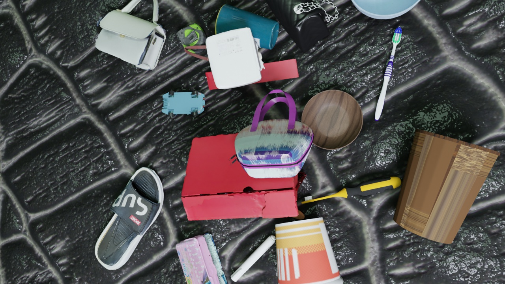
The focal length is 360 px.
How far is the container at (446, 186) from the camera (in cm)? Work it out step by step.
Edge pixels: (458, 139), (430, 240)
Physical size across the line of sight ≈ 18.0 cm
Apparent size = √((458 − 430)² + (240 − 139)²) = 105 px
Distance = focal length × physical size / apparent size = 360 × 18.0 / 105 = 61.7 cm
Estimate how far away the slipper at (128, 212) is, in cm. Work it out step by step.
Edge pixels: (158, 175), (99, 262)
Physical size across the line of sight ≈ 24.6 cm
Apparent size = √((158 − 99)² + (262 − 175)²) = 105 px
Distance = focal length × physical size / apparent size = 360 × 24.6 / 105 = 84.3 cm
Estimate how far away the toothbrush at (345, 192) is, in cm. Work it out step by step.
Edge pixels: (302, 204), (401, 181)
Physical size across the line of sight ≈ 20.0 cm
Apparent size = √((401 − 302)² + (204 − 181)²) = 102 px
Distance = focal length × physical size / apparent size = 360 × 20.0 / 102 = 70.6 cm
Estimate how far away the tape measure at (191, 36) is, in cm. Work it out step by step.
Edge pixels: (182, 28), (195, 53)
Physical size across the line of sight ≈ 6.4 cm
Apparent size = √((195 − 182)² + (53 − 28)²) = 28 px
Distance = focal length × physical size / apparent size = 360 × 6.4 / 28 = 82.3 cm
